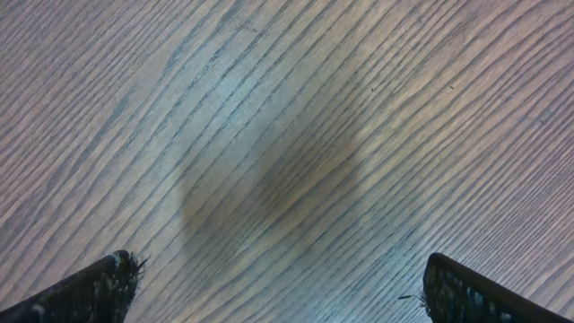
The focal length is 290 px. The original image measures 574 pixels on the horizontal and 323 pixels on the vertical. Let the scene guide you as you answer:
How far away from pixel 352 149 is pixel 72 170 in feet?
0.585

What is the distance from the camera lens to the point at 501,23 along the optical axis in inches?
7.28

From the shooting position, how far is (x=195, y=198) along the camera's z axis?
0.611 ft

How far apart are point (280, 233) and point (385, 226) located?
0.228 feet

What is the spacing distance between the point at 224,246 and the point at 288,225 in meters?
0.044

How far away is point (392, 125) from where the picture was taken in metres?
0.187

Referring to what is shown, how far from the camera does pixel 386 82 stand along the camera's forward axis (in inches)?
7.29

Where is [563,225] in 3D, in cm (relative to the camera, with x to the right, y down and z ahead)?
(19.1, 4.5, 19.7)

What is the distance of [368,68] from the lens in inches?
7.24

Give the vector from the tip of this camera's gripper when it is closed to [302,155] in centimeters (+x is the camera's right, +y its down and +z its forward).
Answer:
(1.2, -3.8, 9.2)

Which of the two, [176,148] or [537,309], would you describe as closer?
[537,309]

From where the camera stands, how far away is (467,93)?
0.187m

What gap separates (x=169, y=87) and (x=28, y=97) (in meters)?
0.086

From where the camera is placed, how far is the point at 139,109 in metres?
0.181

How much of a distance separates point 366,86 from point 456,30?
68 millimetres

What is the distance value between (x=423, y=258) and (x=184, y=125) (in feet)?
0.594

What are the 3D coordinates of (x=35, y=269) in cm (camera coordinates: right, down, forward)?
(-16.0, 7.1, 18.6)

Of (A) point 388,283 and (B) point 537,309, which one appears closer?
(B) point 537,309

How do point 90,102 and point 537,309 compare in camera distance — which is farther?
point 90,102

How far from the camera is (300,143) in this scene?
0.610ft

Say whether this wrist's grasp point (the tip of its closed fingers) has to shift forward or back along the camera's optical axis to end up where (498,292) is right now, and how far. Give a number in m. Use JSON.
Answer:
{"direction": "back", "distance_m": 0.027}

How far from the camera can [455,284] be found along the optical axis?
80 millimetres

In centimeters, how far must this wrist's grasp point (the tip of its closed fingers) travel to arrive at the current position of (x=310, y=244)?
10.0

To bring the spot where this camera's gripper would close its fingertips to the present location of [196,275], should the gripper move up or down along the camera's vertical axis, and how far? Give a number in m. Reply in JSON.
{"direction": "down", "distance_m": 0.041}

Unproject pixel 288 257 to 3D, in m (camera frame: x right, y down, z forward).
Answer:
(0.003, 0.064, 0.192)
